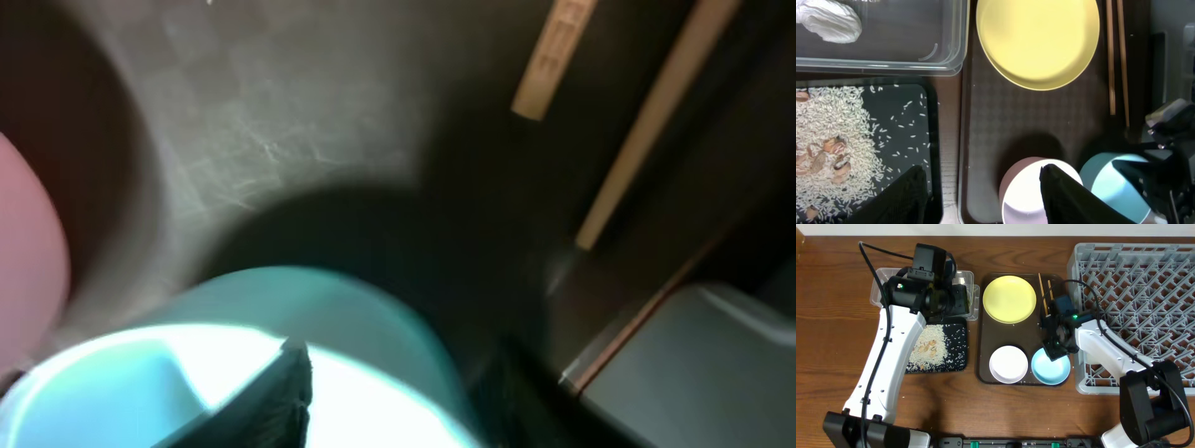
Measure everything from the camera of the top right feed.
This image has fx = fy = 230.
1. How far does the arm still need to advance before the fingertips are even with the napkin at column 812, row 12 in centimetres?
18.1
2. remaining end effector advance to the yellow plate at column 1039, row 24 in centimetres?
27.5
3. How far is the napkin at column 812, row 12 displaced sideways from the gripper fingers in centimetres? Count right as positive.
-17.3
